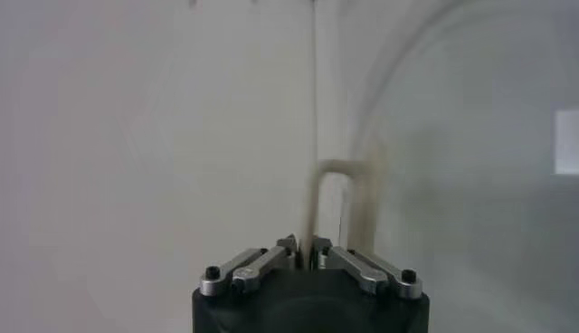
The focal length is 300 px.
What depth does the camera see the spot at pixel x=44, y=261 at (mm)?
That's 526 millimeters.
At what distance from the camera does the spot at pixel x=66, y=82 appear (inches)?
Looks like 21.0 inches.
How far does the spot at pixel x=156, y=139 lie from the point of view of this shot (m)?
Around 0.549 meters.
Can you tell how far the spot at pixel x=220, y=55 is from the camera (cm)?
56.3 centimeters from the camera.
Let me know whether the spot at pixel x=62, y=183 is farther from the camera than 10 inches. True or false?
true
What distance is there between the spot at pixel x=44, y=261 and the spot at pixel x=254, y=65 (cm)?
The distance is about 52.1 centimeters.
